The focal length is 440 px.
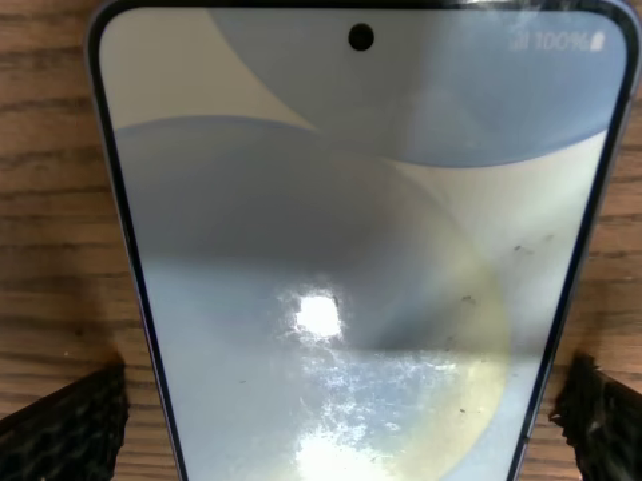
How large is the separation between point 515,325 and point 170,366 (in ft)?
0.22

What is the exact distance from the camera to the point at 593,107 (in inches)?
2.36

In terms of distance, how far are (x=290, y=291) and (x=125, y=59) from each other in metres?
0.04

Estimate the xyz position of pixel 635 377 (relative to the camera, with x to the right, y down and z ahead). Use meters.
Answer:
(0.069, 0.030, 0.093)

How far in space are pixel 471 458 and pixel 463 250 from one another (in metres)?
0.05

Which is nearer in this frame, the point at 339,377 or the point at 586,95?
the point at 586,95

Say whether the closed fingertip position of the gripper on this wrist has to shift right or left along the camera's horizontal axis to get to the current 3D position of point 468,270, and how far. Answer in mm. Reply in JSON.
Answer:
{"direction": "right", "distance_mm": 24}

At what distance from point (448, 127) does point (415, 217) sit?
0.01m

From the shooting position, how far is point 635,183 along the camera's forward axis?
0.07 meters

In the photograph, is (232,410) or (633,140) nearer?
(633,140)

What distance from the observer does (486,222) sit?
70 millimetres

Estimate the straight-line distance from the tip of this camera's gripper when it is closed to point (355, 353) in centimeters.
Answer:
1.7

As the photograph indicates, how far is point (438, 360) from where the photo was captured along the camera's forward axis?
0.08 meters

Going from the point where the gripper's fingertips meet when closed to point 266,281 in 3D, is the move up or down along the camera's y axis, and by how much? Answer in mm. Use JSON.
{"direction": "up", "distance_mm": 27}

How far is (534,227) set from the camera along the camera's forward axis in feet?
0.23

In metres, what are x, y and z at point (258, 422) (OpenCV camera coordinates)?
(-0.013, 0.039, 0.093)

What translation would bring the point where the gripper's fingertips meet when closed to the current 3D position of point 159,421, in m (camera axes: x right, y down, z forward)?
(-0.039, 0.009, 0.007)

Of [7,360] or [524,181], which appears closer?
[524,181]

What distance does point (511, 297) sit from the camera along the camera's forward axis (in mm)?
77

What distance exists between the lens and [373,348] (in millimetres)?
83

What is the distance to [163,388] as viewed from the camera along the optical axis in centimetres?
9.0

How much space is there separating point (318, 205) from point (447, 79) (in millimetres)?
27

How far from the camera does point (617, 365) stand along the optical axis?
91 millimetres

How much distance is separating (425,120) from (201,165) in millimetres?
35

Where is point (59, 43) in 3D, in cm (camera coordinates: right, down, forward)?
(-4.0, -3.0, 6.7)
